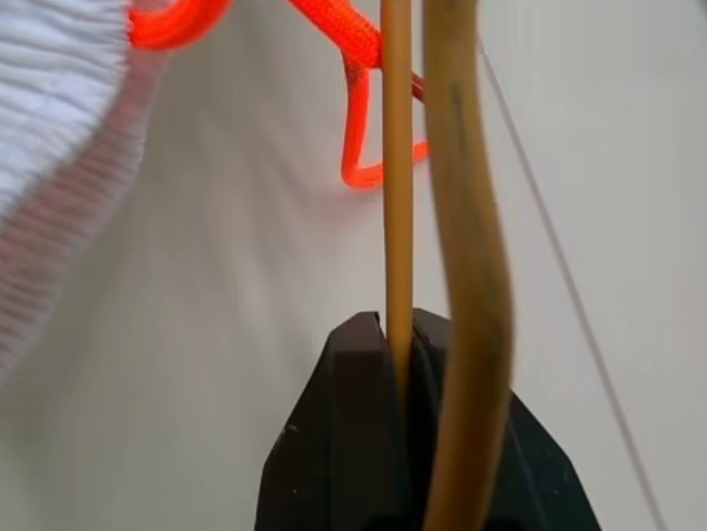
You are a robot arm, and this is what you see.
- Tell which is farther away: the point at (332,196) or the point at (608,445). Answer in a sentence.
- Of the point at (332,196) and the point at (608,445), the more remote from the camera is the point at (608,445).
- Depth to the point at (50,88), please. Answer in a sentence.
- Seen from the camera, the point at (50,88) lies at a depth of 8.0 centimetres.
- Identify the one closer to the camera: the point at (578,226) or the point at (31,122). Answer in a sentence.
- Between the point at (578,226) and the point at (31,122), the one that comes first in depth is the point at (31,122).
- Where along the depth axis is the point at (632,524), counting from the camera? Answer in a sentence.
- From the lens, the point at (632,524) is about 22.4 centimetres away.
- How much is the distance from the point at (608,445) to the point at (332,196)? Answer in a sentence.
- The estimated distance from the point at (332,196) to the point at (608,445) is 14.1 centimetres.
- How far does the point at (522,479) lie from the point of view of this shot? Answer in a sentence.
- The camera's distance to the point at (522,479) comes out to 6.3 centimetres.
